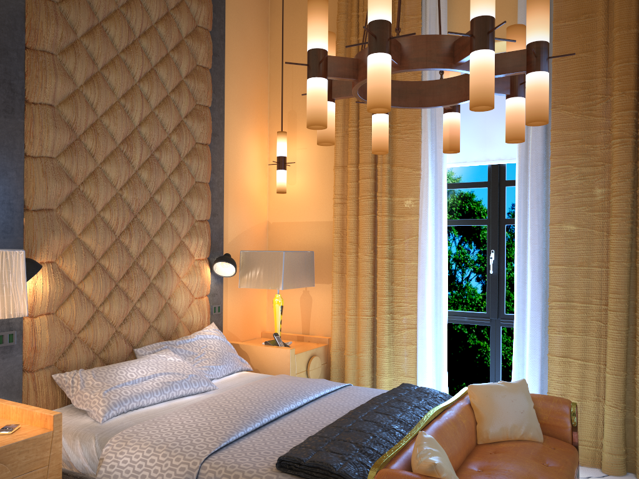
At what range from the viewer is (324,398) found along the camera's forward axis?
3.33 metres

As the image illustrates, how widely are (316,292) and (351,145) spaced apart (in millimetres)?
1314

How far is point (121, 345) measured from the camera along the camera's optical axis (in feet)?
11.6

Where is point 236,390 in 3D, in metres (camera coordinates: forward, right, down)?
(3.25, -0.49, 0.82)

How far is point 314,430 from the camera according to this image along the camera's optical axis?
2.70 m

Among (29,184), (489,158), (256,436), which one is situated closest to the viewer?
(256,436)

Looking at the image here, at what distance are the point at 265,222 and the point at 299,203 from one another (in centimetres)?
38

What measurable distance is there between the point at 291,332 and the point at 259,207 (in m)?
1.17

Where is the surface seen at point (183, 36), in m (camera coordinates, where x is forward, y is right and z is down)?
(4.03, -0.99, -1.57)

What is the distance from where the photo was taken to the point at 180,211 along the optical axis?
3990 millimetres

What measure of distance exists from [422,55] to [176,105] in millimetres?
2341

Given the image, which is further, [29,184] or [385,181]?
[385,181]

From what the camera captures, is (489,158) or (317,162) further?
(317,162)

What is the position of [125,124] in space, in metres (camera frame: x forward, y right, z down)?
(3.53, -1.24, -0.81)

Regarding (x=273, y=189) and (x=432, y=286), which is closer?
(x=432, y=286)

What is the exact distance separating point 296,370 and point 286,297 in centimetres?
92

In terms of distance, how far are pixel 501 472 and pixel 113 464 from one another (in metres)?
1.77

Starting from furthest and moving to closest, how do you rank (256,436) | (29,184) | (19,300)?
(29,184), (256,436), (19,300)

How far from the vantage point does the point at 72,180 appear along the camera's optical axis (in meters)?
3.23

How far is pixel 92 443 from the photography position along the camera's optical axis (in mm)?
2680

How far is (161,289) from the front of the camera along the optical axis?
3.85 meters

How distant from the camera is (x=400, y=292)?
433 cm

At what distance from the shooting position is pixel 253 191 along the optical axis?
194 inches
